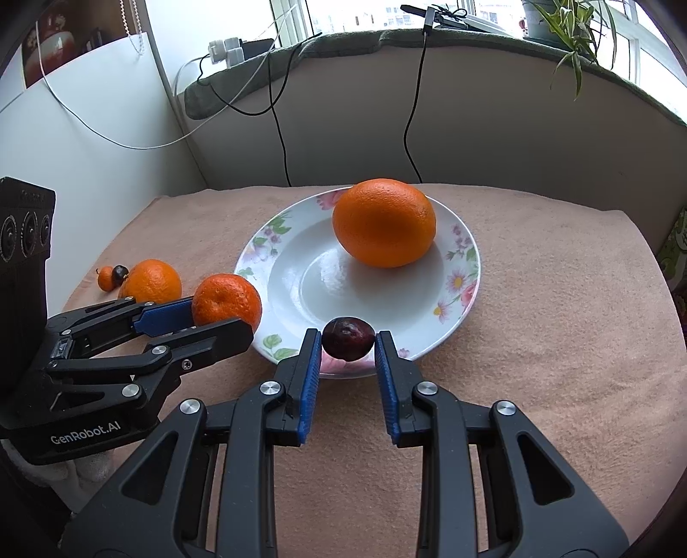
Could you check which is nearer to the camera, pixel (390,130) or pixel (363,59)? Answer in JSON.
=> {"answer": "pixel (363,59)"}
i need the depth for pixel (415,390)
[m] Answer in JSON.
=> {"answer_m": 0.077}
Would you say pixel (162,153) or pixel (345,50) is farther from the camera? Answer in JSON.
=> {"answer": "pixel (162,153)"}
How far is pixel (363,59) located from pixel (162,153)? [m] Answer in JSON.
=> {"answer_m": 0.445}
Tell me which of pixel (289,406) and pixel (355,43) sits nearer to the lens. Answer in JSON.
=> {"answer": "pixel (289,406)"}
